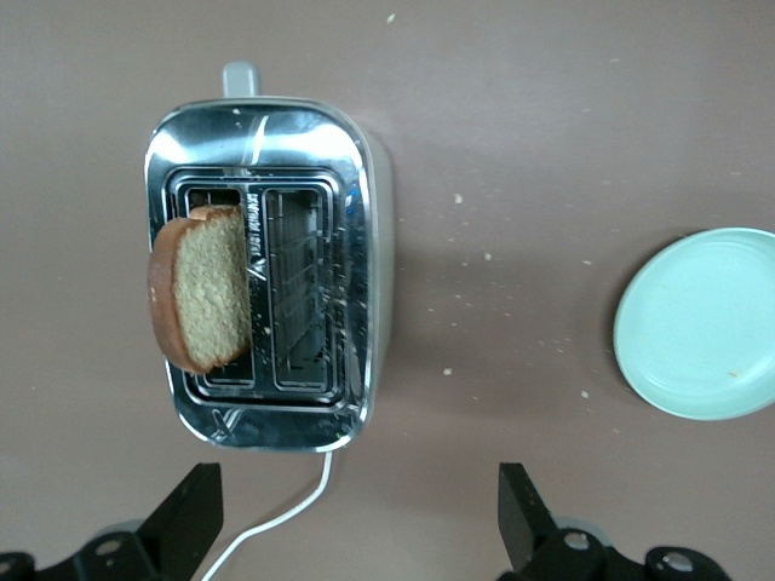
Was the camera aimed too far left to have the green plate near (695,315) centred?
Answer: Yes
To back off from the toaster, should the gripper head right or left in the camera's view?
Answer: Right
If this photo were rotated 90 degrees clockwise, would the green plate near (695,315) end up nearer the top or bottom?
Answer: Bottom
